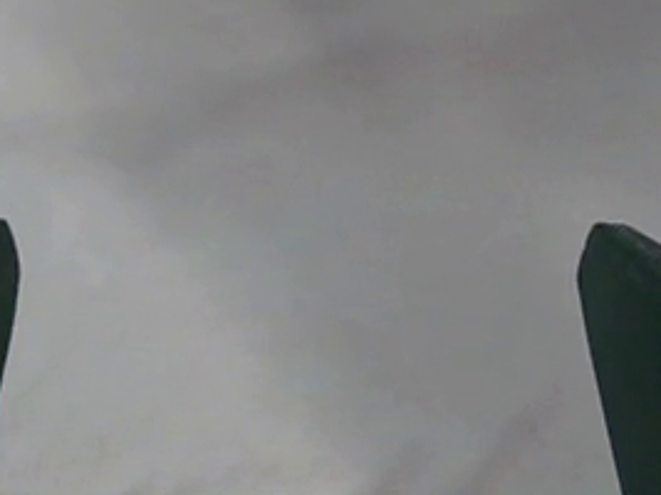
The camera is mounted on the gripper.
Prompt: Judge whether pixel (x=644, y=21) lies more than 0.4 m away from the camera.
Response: No

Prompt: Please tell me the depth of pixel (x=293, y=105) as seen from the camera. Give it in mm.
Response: About 242 mm

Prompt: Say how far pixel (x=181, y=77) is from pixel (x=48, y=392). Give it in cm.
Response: About 12.6 cm

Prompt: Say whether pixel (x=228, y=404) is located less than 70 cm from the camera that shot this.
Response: Yes

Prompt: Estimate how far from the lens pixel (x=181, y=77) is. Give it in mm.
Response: About 250 mm

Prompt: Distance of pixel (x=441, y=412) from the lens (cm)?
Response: About 26.2 cm

